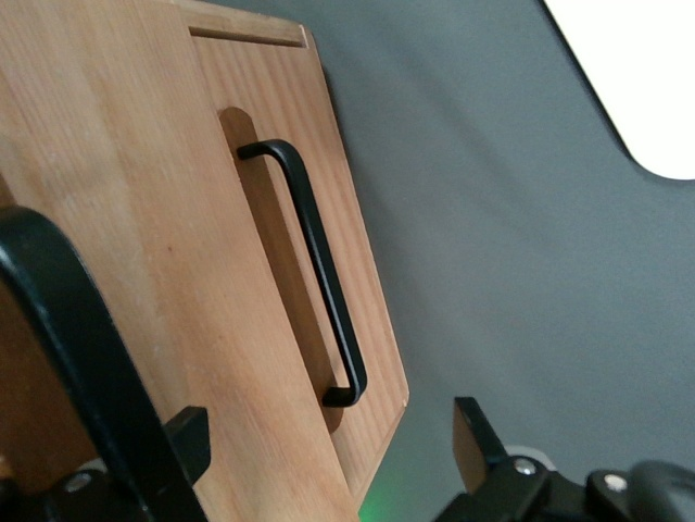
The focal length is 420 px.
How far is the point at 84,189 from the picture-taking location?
0.123 meters

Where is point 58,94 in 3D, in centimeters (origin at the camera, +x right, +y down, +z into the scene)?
(-8.4, -4.8, 11.9)

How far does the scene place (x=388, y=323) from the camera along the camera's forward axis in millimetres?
384

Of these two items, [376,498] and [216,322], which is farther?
[376,498]

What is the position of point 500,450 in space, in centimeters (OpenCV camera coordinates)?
(3.7, 4.7, 10.3)

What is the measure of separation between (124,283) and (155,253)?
0.61 inches

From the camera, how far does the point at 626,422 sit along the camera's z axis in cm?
33.2

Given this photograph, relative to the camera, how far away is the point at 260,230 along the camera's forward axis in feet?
0.777

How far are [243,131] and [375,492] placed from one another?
0.437m

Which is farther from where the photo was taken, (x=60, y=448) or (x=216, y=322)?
(x=216, y=322)

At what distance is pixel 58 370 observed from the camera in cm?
7.2

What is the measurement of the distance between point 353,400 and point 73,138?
0.203 m

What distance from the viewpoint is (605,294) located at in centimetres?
30.2

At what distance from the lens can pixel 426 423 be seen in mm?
417

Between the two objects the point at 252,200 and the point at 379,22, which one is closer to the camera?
the point at 252,200

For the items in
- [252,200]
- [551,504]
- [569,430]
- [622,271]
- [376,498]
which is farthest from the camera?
[376,498]

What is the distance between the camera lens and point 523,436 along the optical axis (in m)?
0.375

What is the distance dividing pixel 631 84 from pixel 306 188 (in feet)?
0.675

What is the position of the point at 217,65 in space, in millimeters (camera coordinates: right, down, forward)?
(-71, -104, 220)

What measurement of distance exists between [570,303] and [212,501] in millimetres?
277

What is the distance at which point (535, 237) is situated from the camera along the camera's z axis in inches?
12.11

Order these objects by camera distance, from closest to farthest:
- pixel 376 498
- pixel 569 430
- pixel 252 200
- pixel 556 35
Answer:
pixel 252 200 → pixel 556 35 → pixel 569 430 → pixel 376 498

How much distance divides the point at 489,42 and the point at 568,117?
7.2cm
